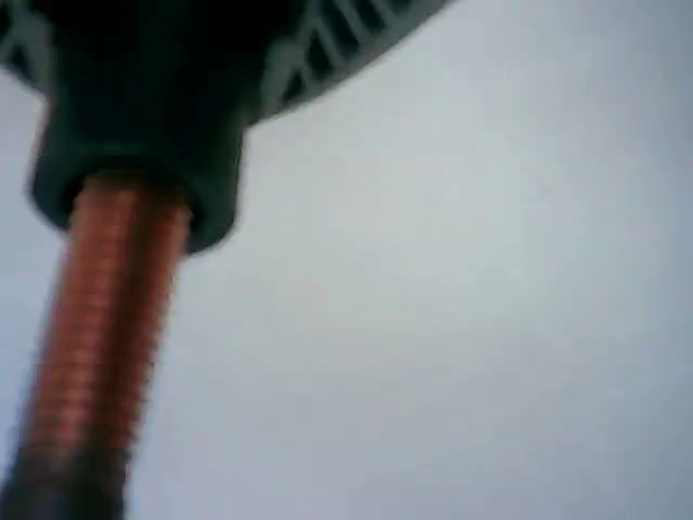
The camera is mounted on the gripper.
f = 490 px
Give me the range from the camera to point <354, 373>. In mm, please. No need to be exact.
224 millimetres.
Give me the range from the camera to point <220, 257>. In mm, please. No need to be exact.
259 millimetres.
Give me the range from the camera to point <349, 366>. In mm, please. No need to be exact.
226 millimetres.
